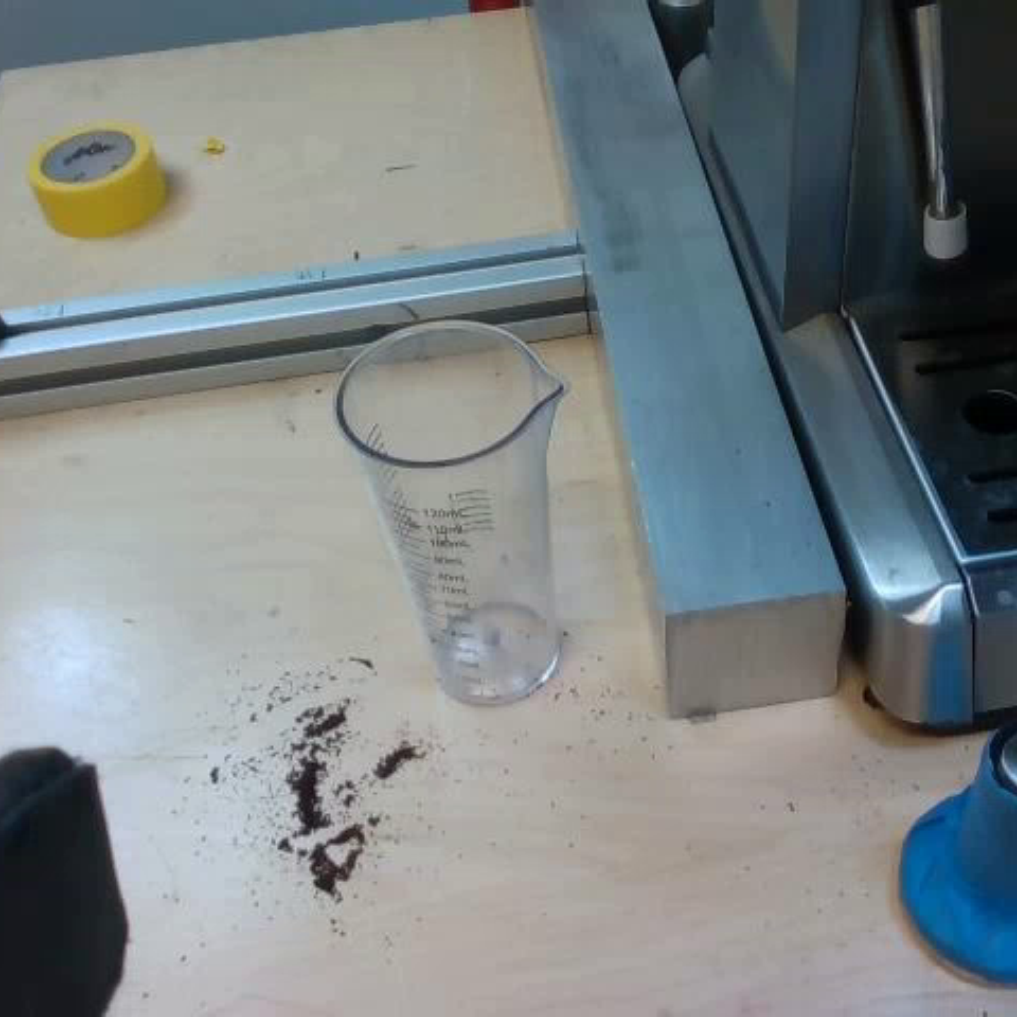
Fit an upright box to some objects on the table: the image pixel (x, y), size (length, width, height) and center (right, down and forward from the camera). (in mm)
1. clear plastic measuring cup: [450, 424]; [52, 50, 112]; [-10, 9, 363] mm

